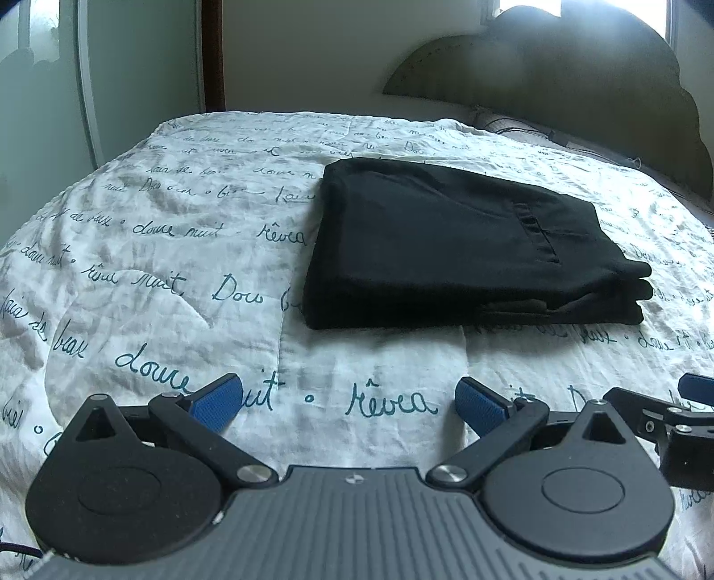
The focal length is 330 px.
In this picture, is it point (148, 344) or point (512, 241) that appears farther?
point (512, 241)

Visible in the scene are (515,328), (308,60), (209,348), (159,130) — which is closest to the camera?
(209,348)

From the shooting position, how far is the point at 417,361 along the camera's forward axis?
16.8cm

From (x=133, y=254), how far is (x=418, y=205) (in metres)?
0.23

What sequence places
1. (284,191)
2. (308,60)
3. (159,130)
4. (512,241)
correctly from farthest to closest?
1. (308,60)
2. (159,130)
3. (284,191)
4. (512,241)

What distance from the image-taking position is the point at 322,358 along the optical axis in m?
0.17

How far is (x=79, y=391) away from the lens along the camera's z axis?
127mm

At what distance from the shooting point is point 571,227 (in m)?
0.25

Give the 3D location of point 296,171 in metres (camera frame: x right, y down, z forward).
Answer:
(-0.065, -0.140, 0.333)

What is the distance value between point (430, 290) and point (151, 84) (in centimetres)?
119.2

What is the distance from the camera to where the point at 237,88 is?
1.18 metres

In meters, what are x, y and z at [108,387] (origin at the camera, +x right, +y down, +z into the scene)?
(-0.131, 0.045, 0.134)

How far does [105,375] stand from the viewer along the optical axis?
5.43 inches

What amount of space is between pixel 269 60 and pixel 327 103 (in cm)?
33.4

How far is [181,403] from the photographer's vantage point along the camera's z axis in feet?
0.30

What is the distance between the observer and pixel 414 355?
0.17 meters

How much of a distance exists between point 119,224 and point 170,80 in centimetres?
108.5

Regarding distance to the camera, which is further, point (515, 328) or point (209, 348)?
point (515, 328)

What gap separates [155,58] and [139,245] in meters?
1.06

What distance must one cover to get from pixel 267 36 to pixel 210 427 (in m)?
1.50

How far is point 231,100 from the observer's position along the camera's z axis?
122.3 centimetres

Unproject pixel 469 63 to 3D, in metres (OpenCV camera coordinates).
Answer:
(0.446, -0.944, 1.008)
